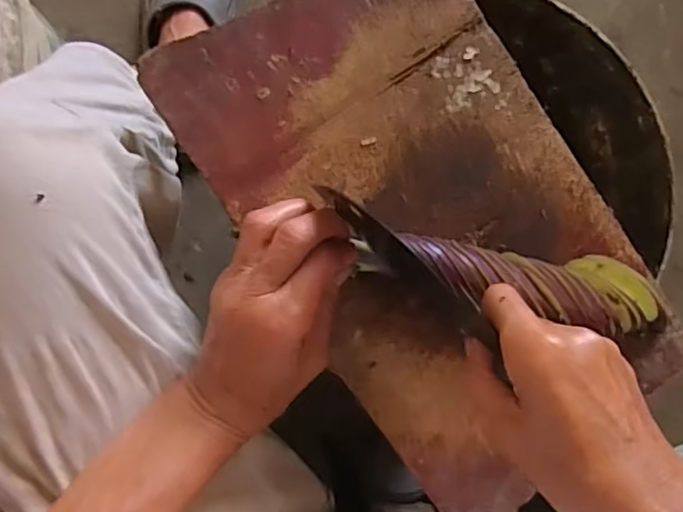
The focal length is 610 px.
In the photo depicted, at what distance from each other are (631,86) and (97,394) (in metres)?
0.403

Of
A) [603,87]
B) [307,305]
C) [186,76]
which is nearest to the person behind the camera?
[307,305]

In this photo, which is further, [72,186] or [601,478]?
[72,186]

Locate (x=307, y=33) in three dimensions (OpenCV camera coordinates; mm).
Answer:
(-21, -140, 385)

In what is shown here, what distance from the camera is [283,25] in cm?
38.4

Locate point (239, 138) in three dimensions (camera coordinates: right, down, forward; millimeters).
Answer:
(-62, -73, 386)

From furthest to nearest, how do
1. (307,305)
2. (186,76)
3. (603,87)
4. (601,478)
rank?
(603,87)
(186,76)
(307,305)
(601,478)

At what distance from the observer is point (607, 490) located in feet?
0.831

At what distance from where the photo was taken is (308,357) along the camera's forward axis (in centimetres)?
36.0

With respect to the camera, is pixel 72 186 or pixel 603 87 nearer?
pixel 72 186

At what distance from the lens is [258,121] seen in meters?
0.386

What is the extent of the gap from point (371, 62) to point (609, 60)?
0.182 meters

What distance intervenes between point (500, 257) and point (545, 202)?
0.191ft

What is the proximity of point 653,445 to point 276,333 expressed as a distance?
0.619 feet

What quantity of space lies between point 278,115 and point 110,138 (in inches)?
3.82

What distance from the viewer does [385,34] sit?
1.282 ft

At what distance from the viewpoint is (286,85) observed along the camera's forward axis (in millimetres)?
386

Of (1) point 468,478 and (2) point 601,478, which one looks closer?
(2) point 601,478

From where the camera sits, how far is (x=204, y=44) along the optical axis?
38.0cm

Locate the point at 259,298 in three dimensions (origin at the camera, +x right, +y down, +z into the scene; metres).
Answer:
(-0.042, 0.022, 0.330)

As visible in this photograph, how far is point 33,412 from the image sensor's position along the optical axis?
0.332 metres

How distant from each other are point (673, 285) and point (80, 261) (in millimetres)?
777

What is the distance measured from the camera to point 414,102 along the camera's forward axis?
39.4 centimetres
